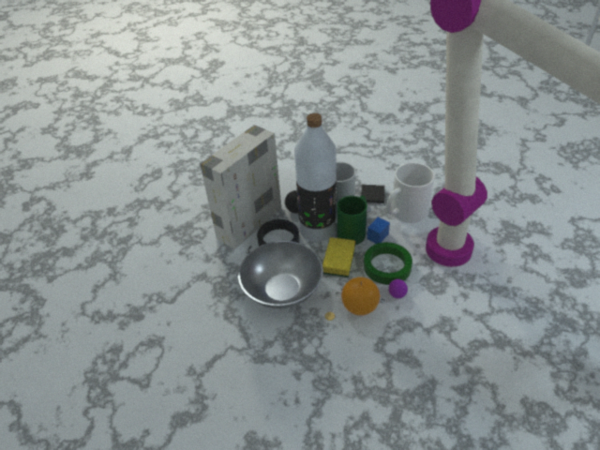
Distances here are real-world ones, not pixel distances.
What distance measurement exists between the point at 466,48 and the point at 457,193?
29.3cm

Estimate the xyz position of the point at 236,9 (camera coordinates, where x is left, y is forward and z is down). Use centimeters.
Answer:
(26.1, 223.0, -88.8)

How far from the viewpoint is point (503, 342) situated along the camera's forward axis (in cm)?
104.4

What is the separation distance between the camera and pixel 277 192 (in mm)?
1299

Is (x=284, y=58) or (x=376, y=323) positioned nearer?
(x=376, y=323)

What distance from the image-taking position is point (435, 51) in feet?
6.226

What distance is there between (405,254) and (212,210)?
1.442ft

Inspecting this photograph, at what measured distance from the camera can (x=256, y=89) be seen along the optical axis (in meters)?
1.766

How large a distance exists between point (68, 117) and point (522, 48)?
1377mm

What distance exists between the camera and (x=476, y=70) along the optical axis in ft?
3.011

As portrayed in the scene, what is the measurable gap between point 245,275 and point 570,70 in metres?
0.708

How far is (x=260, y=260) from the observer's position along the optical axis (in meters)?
1.186

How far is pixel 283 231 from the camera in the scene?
129.0 centimetres

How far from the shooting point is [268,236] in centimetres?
127.9

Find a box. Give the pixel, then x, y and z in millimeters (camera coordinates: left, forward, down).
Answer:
[243, 185], at (123, 1176, -87)

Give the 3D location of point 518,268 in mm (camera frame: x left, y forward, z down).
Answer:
(-476, 1175, 95)

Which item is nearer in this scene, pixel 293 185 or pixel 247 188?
pixel 247 188
